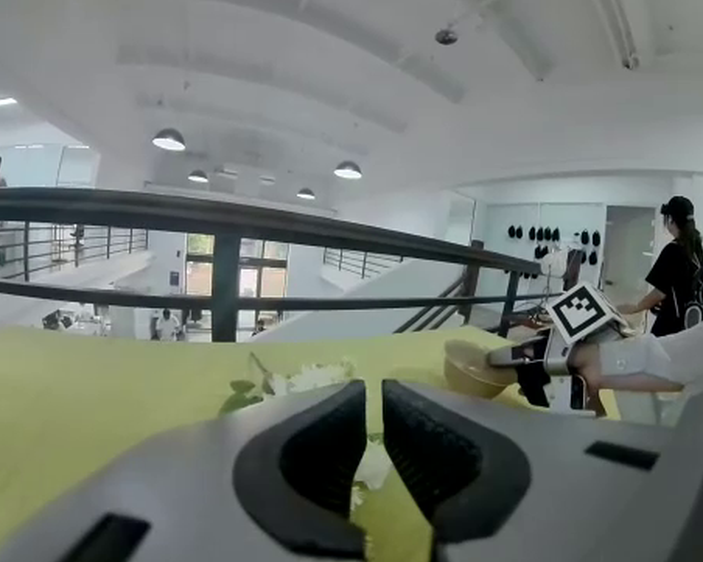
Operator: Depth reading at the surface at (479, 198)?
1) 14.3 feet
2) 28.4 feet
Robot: 1)
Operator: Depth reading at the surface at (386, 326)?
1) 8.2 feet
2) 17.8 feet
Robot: 1)
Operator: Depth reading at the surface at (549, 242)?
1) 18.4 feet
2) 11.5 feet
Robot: 2)
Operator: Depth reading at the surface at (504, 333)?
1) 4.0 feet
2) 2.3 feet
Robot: 1)
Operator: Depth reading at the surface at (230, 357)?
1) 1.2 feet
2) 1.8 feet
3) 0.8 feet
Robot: 1)
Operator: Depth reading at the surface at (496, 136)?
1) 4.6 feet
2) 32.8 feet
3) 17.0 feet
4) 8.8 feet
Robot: 4)
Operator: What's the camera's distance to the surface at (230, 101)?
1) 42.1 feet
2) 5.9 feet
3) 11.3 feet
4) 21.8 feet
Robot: 3)
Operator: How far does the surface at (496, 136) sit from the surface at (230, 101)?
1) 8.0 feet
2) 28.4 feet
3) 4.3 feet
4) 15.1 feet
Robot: 4)
